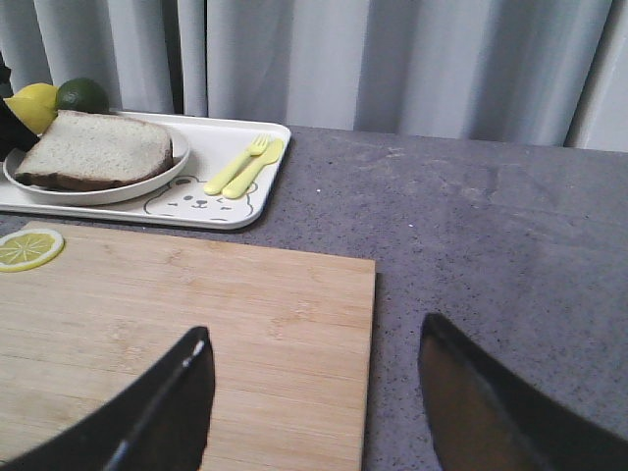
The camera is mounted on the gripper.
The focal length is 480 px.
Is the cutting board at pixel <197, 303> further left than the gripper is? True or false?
True.
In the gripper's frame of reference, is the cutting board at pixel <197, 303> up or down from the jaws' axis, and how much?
It's 11.6 cm down in the gripper's frame.
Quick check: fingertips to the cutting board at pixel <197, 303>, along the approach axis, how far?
Still 22.7 cm.
